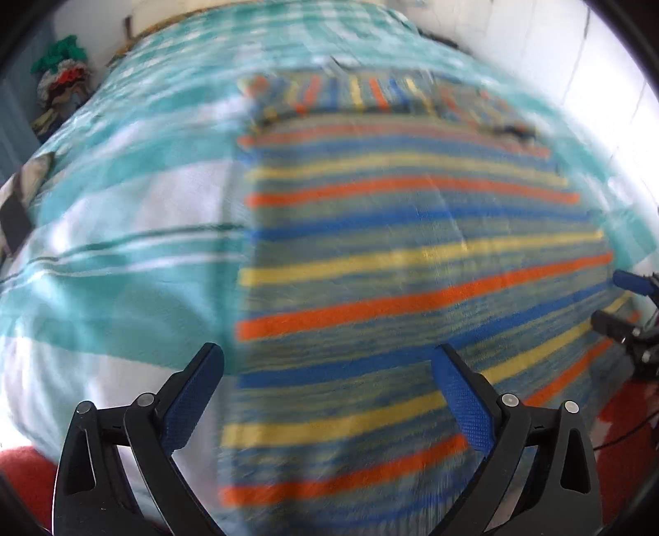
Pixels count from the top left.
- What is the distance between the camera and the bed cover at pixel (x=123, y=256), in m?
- Approximately 0.146m.
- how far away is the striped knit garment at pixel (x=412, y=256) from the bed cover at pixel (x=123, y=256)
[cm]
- Approximately 20.2cm.
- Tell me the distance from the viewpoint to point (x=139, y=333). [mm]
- Approximately 120mm.
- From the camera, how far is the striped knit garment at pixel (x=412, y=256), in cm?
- Approximately 14.5cm.
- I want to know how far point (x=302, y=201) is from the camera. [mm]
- Approximately 166mm.
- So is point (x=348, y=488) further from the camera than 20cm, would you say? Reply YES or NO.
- NO.
